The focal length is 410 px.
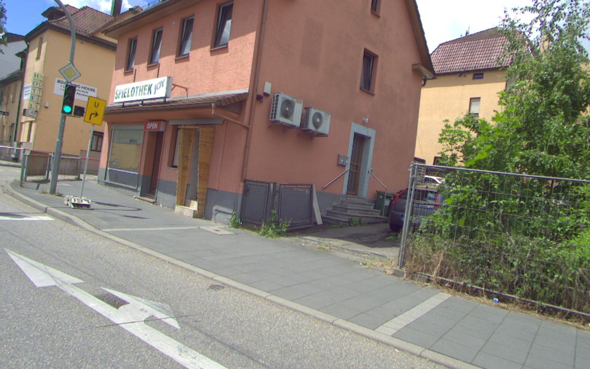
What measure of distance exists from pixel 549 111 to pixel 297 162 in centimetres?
651

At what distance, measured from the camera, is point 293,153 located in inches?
469

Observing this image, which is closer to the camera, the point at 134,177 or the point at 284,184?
the point at 284,184

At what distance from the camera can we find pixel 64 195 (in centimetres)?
1269

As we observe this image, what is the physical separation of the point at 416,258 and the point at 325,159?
6.33 metres

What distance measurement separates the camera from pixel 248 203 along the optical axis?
35.6 feet

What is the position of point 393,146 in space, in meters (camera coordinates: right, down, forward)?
(3.82, -1.42, 15.54)

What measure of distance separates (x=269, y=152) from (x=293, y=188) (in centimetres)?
137

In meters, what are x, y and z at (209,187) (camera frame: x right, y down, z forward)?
(-2.39, 0.08, 11.48)

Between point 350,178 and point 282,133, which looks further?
point 350,178

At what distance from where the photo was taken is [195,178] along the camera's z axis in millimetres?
12384

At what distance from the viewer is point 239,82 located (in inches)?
432

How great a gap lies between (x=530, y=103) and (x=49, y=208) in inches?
420

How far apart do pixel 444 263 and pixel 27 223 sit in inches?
312

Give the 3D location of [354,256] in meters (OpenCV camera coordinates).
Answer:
(1.24, 1.45, 8.51)

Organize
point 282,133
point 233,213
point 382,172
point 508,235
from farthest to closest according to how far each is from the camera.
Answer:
point 382,172 > point 282,133 > point 233,213 > point 508,235

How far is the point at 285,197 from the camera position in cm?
1181

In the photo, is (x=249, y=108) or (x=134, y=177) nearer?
(x=249, y=108)

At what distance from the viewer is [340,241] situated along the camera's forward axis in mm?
9970

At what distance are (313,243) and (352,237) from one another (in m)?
1.76

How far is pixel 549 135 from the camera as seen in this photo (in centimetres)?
788

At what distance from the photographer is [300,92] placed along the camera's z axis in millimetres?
11933

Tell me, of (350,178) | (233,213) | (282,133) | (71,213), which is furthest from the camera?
(350,178)
